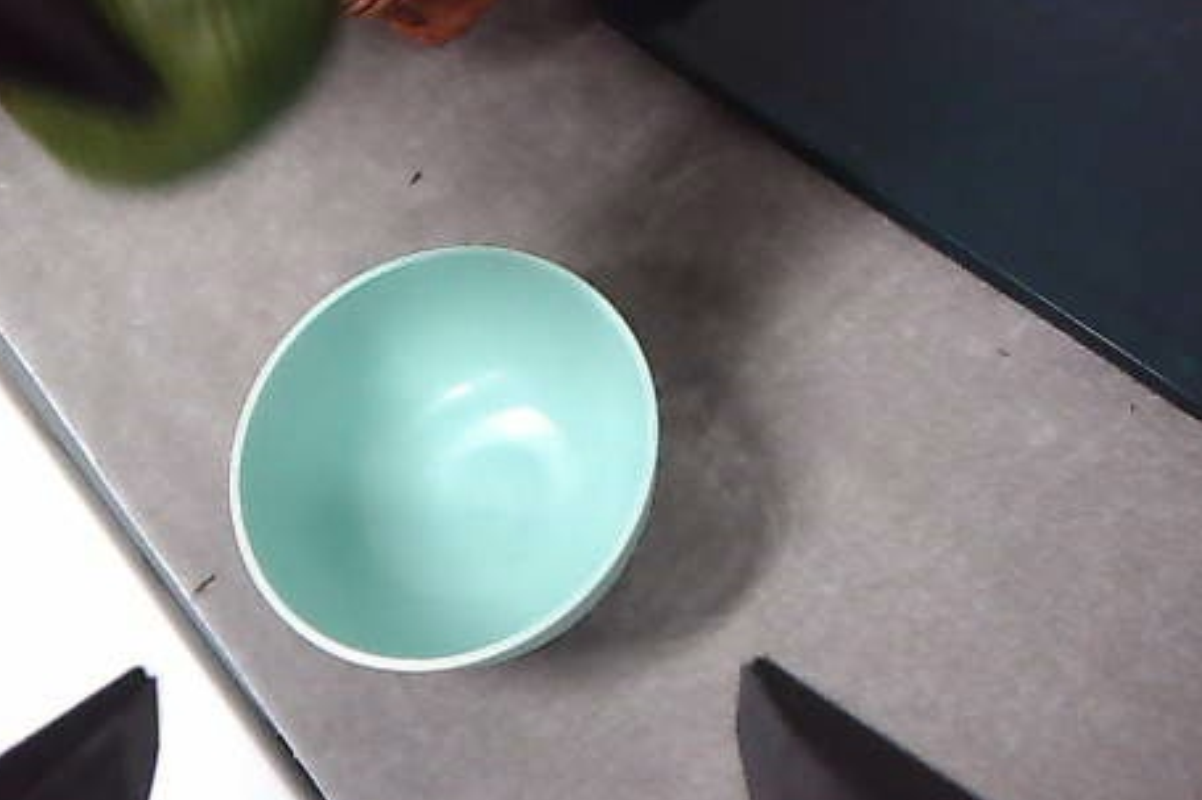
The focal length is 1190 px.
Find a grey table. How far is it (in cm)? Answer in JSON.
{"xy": [949, 500], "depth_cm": 32.4}
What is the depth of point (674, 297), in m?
0.374
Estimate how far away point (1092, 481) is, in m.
0.314
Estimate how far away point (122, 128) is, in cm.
17.9
